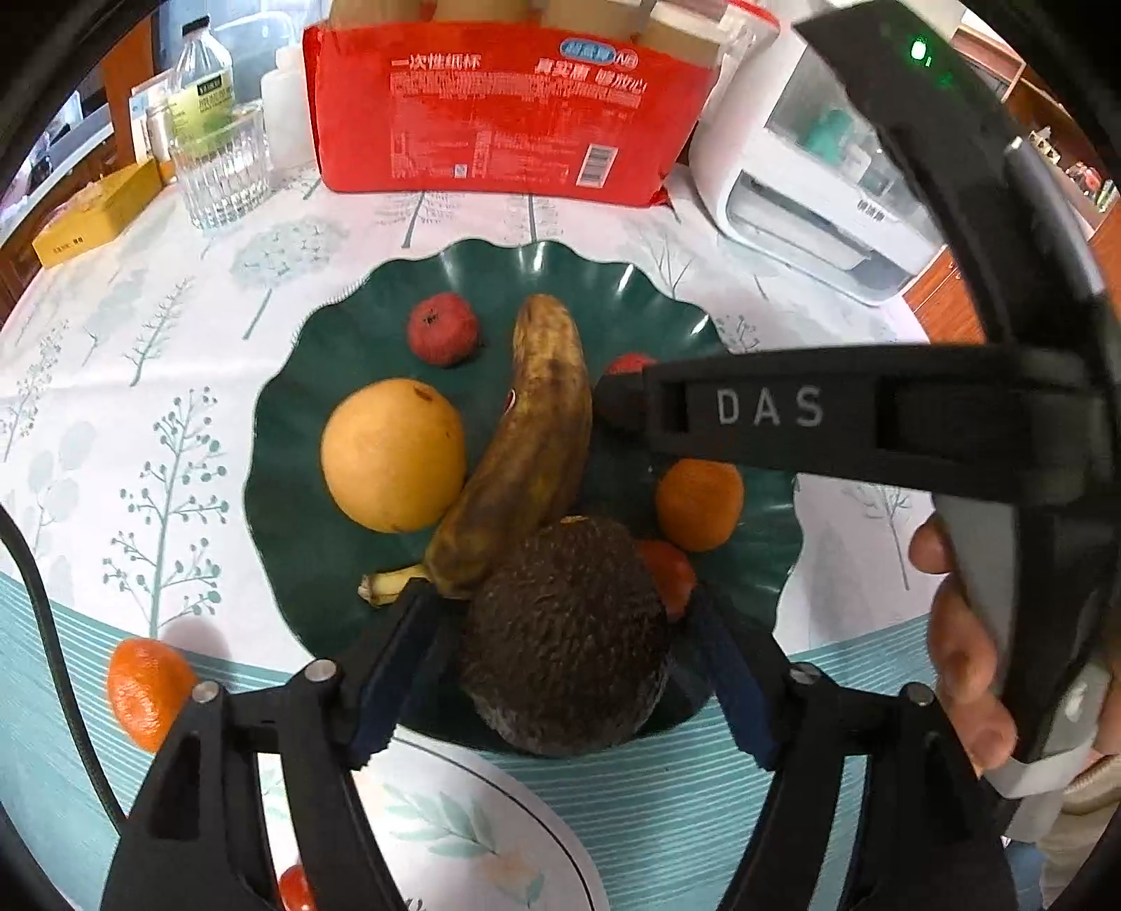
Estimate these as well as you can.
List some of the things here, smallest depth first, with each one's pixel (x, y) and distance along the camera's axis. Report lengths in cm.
1. yellow round pear: [394, 458], 12.6 cm
2. dark green scalloped plate: [314, 559], 13.6 cm
3. brown banana: [530, 474], 14.1 cm
4. red cherry tomato: [674, 577], 14.9 cm

